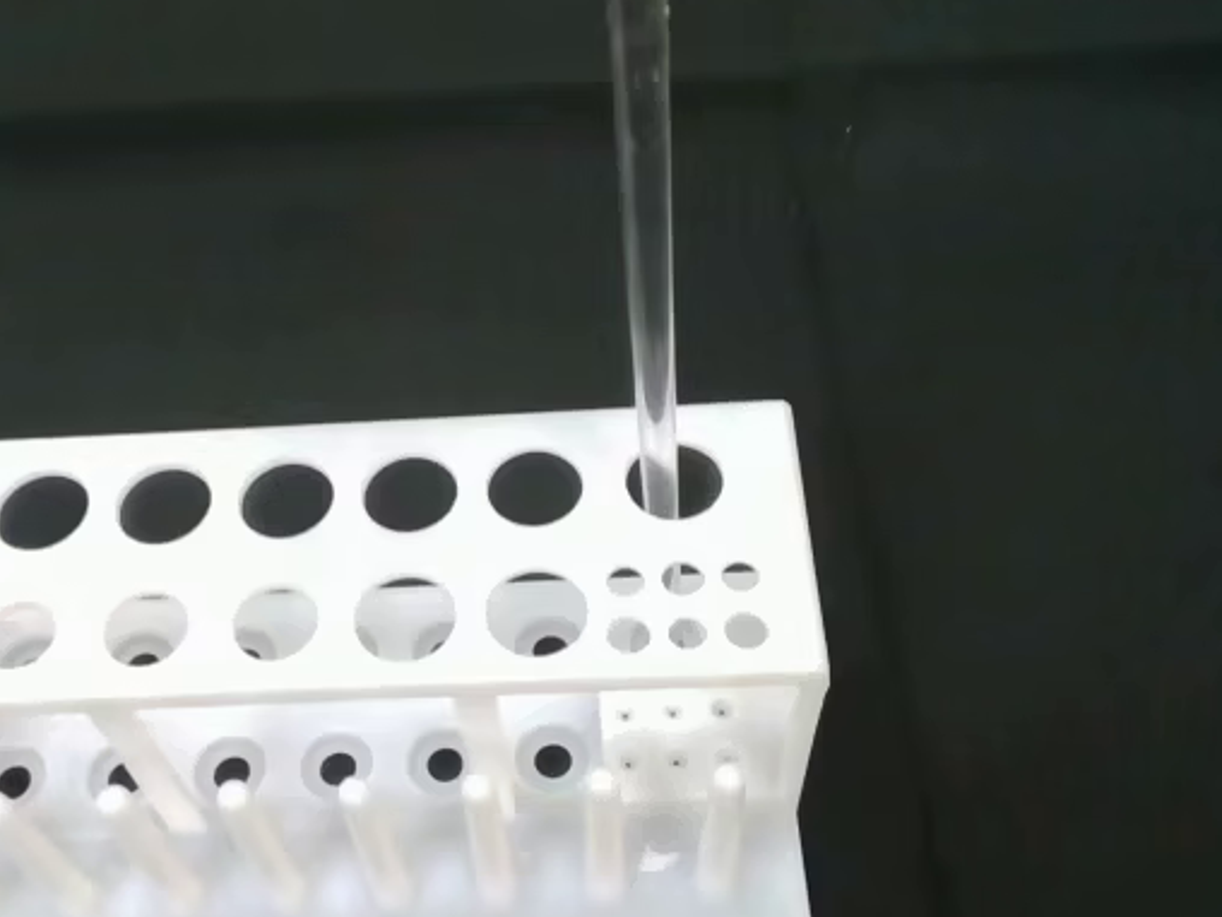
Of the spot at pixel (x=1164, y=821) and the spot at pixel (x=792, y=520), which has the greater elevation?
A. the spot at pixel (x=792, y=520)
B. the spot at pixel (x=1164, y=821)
A
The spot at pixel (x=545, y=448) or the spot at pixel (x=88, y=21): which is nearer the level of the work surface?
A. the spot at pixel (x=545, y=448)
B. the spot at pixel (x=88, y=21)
B
